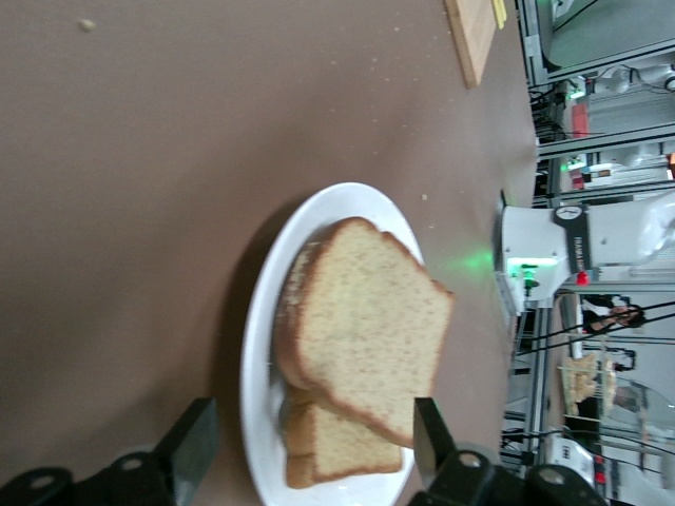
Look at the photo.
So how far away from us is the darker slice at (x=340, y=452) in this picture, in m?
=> I'd say 0.241 metres.
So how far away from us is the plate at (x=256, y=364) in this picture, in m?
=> I'd say 0.205 metres.
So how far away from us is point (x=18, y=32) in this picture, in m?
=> I'd say 0.146 metres.
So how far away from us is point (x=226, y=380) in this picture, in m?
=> I'd say 0.217 metres.
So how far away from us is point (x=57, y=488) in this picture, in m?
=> I'd say 0.098 metres.
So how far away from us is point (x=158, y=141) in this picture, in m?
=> I'd say 0.189 metres.
